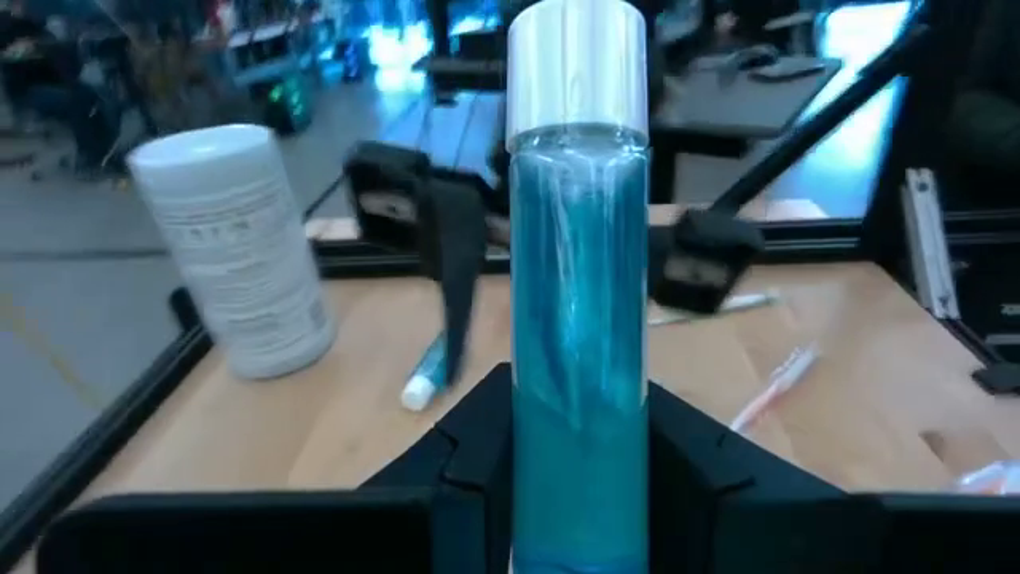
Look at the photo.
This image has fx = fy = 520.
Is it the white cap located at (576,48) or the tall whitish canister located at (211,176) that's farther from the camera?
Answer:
The tall whitish canister.
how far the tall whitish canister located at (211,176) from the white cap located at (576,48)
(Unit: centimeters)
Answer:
38.9 cm.
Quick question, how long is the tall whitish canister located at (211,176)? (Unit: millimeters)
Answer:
220 mm.
